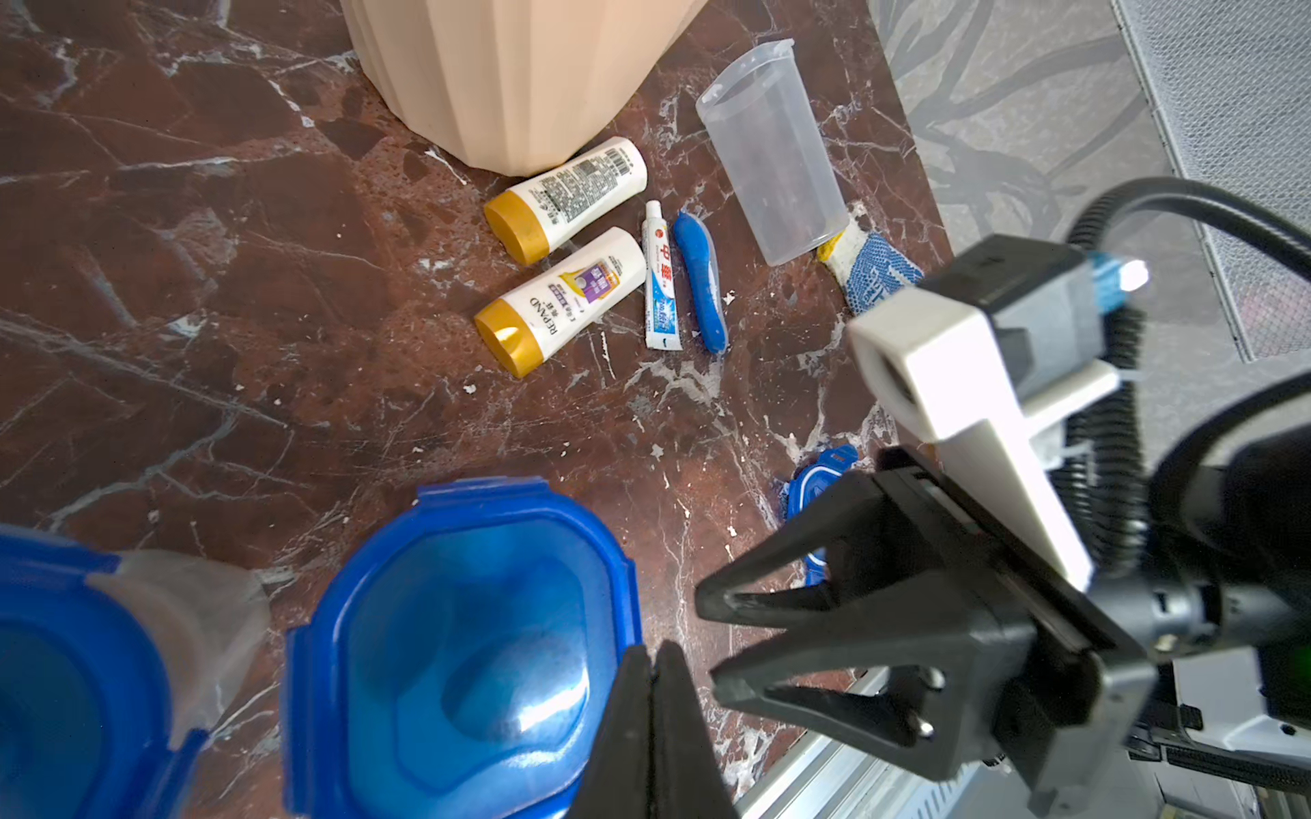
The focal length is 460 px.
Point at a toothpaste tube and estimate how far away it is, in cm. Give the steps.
Pixel: (662, 317)
Edge pixels: (647, 201), (664, 349)
Apparent size = sqrt((664 - 647)^2 + (349 - 201)^2) = 149 px
Real size: about 10.7 cm
Distance from the camera = focal length * real size / apparent size = 460 * 10.7 / 149 = 33.0 cm
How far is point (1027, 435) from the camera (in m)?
0.115
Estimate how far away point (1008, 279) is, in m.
0.105
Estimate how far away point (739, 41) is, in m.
0.461
